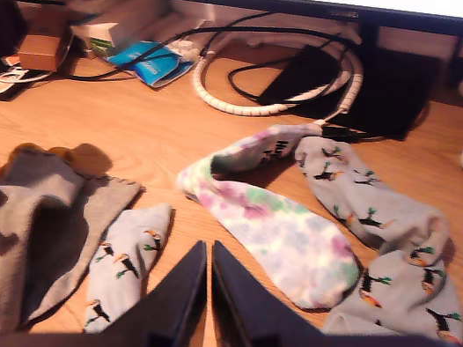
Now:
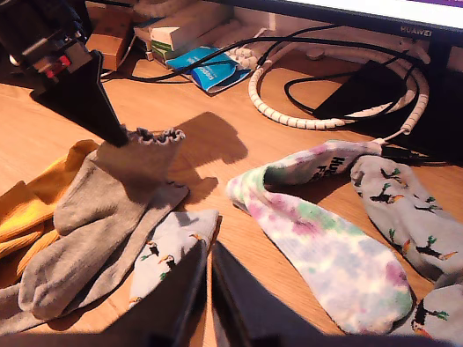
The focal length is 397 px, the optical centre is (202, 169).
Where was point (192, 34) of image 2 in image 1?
[131, 29]
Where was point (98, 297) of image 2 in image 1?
[53, 304]
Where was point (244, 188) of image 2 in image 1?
[193, 178]
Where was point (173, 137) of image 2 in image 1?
moved
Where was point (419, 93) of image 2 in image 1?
[354, 73]
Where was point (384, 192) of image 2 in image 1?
[325, 170]
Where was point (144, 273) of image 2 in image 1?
[100, 274]
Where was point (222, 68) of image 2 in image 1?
[165, 61]
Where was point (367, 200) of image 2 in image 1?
[311, 179]
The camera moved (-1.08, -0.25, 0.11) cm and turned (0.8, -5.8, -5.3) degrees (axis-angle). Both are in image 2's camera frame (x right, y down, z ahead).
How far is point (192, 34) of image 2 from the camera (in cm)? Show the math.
Same point in image 1: (131, 29)
Lens distortion: small
With the camera's turn undone = (131, 29) rotated by (-0.8, 5.8, 5.3) degrees = (185, 33)
Shift in x = 185 − 192 = -7 px, too small to triangulate
Estimated depth ≈ 63.8 cm
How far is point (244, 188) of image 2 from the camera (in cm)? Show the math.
Same point in image 1: (193, 178)
Lens distortion: small
With the camera's turn undone = (193, 178) rotated by (-0.8, 5.8, 5.3) degrees = (232, 185)
Shift in x = 232 − 244 = -12 px
Pixels from centre = 232 − 202 = 30 px
Depth = (focal length × move right − pixels from centre × move ahead) ÷ shift = (397 × (-1.08) − 30 × 0.11) ÷ (-12) = (-428.76 − 3.3) ÷ (-12) = -432.06 ÷ (-12) = 36.0 cm
